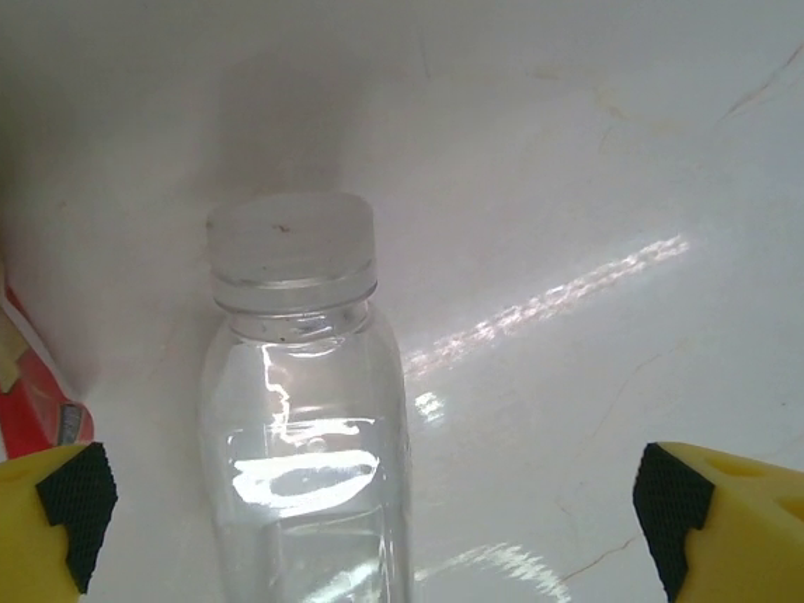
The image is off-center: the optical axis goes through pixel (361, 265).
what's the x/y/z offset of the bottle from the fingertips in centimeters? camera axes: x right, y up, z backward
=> (-2.0, -3.0, -9.7)
